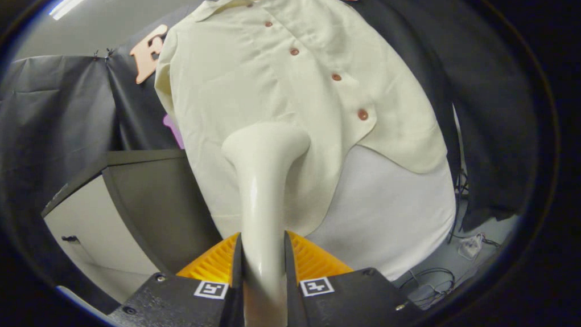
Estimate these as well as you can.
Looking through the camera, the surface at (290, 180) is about 23.7 centimeters away.
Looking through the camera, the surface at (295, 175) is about 23.8 centimeters away.
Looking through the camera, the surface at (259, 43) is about 24.6 centimeters away.
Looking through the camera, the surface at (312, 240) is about 23.7 centimeters away.
